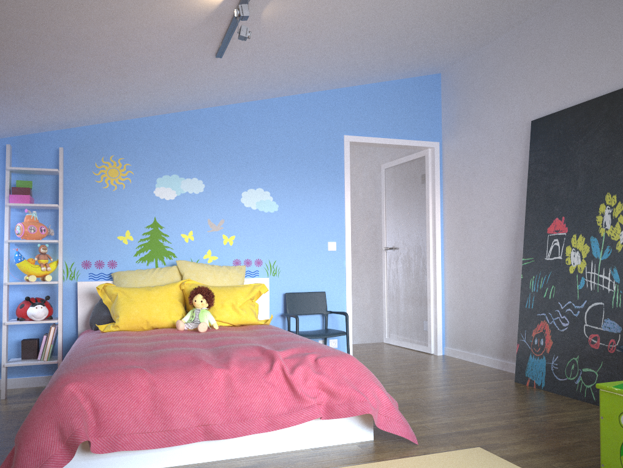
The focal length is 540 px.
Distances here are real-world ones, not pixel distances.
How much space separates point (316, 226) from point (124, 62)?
2.29 m

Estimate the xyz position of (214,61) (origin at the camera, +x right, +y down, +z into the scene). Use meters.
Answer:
(-0.64, -1.12, 3.61)

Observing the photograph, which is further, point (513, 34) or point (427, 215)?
point (427, 215)

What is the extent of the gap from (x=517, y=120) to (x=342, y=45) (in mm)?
1616

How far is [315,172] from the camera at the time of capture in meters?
5.03

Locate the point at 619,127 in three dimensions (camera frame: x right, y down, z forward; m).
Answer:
(1.96, -0.67, 3.49)

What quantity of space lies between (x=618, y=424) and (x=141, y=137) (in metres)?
3.90

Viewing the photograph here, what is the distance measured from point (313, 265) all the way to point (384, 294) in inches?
62.0

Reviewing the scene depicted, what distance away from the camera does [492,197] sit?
4.74 metres

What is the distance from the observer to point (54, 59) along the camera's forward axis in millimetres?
2980

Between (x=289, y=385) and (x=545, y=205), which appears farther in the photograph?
(x=545, y=205)

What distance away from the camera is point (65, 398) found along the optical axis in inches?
89.6

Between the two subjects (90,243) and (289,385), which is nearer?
(289,385)

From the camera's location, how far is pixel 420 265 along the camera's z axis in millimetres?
5624

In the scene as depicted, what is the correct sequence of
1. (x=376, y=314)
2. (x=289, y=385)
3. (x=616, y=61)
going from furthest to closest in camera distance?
(x=376, y=314), (x=616, y=61), (x=289, y=385)

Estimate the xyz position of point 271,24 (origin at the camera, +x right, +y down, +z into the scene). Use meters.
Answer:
(-0.23, -1.21, 3.22)

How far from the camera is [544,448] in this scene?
2594 mm

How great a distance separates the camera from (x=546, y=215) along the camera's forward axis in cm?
399

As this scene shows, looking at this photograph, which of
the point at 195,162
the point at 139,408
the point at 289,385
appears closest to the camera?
the point at 139,408

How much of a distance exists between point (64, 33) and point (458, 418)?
9.66 ft

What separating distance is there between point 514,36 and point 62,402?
4.24 meters

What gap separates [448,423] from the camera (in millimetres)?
3033

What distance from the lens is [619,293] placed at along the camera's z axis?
333 cm
